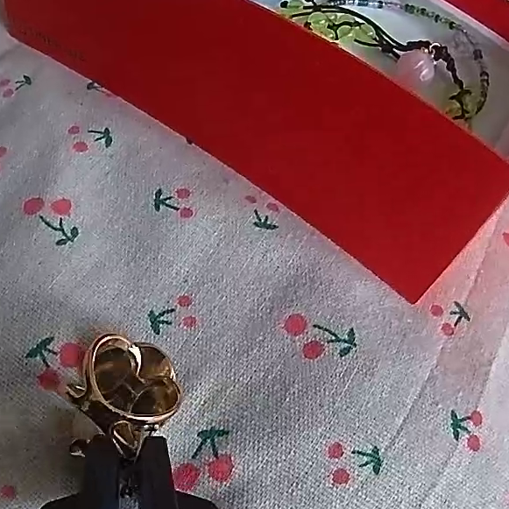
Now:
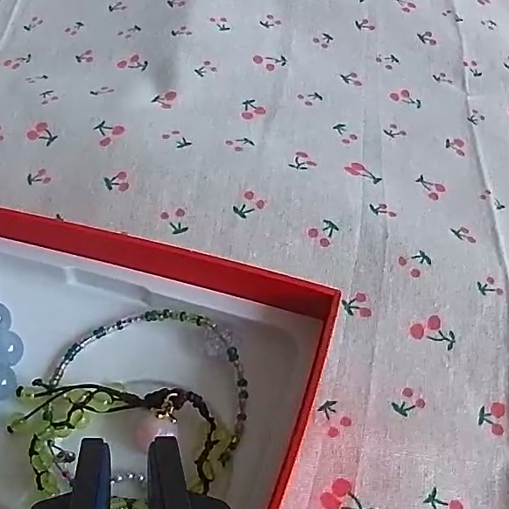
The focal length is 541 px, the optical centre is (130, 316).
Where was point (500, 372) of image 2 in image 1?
out of view
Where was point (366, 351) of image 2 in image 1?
out of view
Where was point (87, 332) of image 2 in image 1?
out of view
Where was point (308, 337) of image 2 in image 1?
out of view
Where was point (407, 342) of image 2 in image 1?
out of view
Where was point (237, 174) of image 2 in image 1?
out of view
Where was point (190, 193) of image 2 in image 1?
out of view
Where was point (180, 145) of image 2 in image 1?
out of view
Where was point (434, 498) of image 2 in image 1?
out of view
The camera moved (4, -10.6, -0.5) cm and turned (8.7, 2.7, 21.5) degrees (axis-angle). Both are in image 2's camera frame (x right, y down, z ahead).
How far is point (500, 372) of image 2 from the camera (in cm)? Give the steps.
Same point in image 1: out of view, so can't triangulate
Depth ≈ 17.1 cm
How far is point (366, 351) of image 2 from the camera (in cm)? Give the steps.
Same point in image 1: out of view, so can't triangulate
Depth ≈ 18.7 cm
